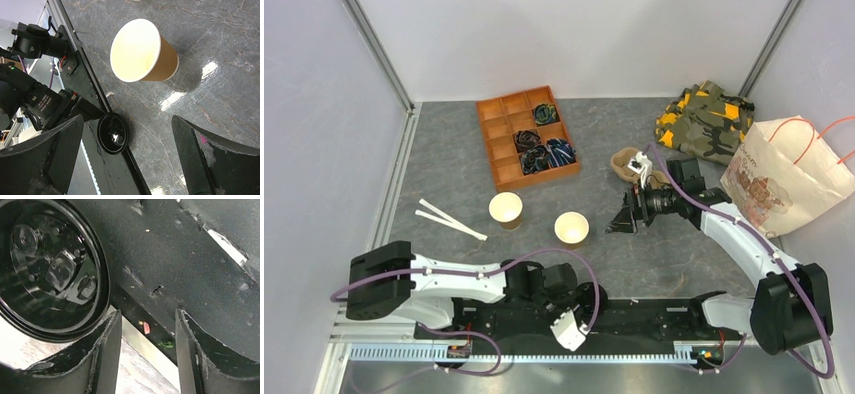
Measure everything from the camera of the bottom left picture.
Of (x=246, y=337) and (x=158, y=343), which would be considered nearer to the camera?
(x=246, y=337)

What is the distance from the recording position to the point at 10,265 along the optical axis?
166 mm

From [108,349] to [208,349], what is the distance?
38 mm

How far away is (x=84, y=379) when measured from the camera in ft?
0.222

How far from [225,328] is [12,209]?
0.444 feet

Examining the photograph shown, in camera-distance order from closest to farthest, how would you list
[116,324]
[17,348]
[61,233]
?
[116,324] → [61,233] → [17,348]

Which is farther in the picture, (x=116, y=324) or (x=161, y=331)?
(x=161, y=331)

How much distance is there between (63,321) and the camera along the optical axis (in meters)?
0.161

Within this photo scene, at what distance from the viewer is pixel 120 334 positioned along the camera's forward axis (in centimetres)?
13.5

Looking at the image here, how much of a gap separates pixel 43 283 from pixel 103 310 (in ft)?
0.157

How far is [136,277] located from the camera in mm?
149

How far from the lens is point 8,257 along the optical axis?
163mm

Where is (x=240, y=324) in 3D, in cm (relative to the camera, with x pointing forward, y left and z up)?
(13.8, -6.1, -1.6)

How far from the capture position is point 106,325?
120mm

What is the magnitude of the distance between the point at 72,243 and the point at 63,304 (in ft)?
0.128

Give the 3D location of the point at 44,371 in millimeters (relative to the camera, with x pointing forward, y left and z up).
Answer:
(69, 22, -19)

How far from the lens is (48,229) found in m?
0.154

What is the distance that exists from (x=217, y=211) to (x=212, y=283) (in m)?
0.037

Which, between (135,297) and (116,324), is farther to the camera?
(135,297)

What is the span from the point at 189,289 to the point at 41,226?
3.70 inches

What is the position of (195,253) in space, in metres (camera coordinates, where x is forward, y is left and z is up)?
(0.130, -0.034, 0.022)

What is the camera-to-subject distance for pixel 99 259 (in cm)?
13.0

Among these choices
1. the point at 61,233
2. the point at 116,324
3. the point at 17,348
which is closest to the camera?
the point at 116,324
